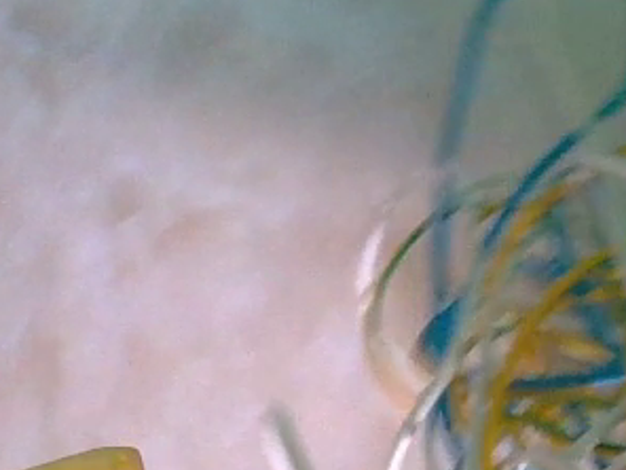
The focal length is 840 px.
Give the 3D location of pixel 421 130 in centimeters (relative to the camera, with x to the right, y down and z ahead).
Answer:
(2.3, -2.2, 17.3)

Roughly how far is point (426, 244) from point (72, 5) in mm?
156

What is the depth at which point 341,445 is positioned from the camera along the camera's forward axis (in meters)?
0.18

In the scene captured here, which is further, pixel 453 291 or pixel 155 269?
pixel 155 269

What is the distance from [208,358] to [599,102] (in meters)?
0.11

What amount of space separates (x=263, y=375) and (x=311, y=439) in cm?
2.0

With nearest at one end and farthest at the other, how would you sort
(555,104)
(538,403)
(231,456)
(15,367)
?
1. (538,403)
2. (555,104)
3. (231,456)
4. (15,367)

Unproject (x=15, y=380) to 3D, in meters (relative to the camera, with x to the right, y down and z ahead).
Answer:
(-0.089, 0.043, 0.261)

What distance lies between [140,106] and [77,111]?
30mm

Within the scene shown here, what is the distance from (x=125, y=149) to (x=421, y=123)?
0.10 metres

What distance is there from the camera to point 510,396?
0.13 m

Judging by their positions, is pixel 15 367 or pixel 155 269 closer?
pixel 155 269

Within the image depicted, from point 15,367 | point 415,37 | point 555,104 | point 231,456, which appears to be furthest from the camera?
point 15,367

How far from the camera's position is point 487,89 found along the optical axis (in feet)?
0.54

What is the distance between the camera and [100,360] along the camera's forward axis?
0.773ft

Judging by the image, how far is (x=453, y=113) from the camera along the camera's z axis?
16.9 cm

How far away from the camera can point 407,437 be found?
16.8 centimetres

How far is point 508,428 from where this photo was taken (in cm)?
12.4

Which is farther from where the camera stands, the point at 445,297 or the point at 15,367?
the point at 15,367

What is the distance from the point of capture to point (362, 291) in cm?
17.9

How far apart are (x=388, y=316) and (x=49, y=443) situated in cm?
12.2

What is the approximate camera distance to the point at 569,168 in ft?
0.49

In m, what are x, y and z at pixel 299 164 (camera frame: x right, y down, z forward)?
(-0.003, -0.017, 0.195)
